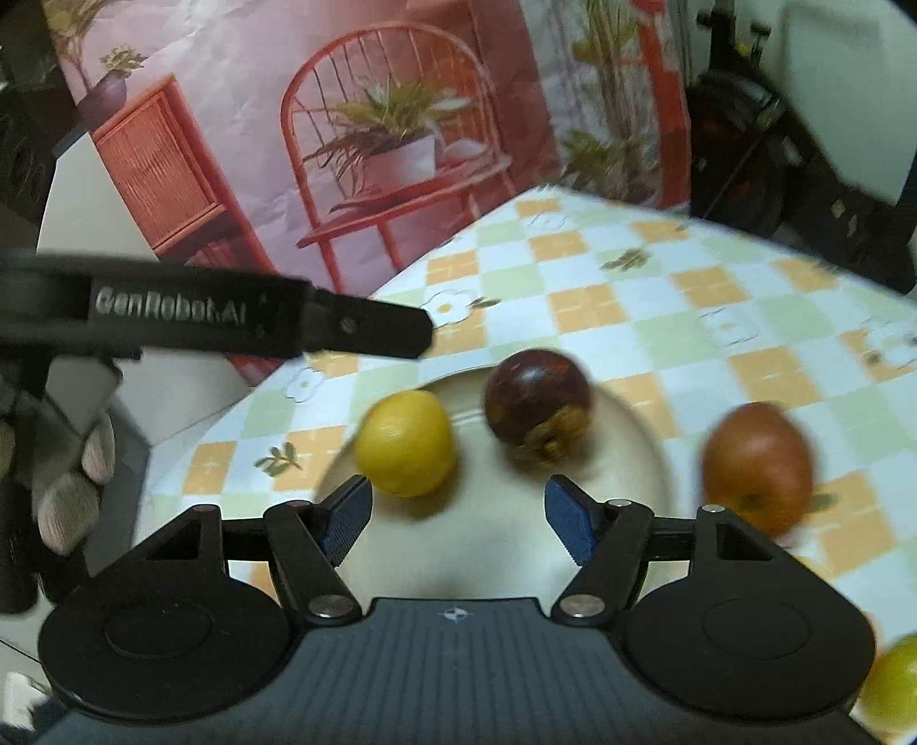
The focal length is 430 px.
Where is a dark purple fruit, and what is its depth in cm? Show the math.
Position in the image: (536, 394)
Edge pixels: (493, 372), (584, 432)
Apparent span = sqrt((584 - 493)^2 + (432 - 372)^2) = 109 px
Real span ≈ 5.4 cm
Depth = focal length * real span / apparent span = 430 * 5.4 / 109 = 21.3 cm
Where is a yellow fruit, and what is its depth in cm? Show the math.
Position in the image: (402, 446)
Edge pixels: (394, 394), (413, 496)
Apparent span = sqrt((413 - 394)^2 + (496 - 394)^2) = 104 px
Real span ≈ 5.5 cm
Depth = focal length * real span / apparent span = 430 * 5.5 / 104 = 22.7 cm
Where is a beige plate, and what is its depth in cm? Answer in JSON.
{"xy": [473, 539], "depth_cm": 21.3}
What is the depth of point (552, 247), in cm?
40.4
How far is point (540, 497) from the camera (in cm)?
21.8
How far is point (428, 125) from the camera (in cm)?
70.8
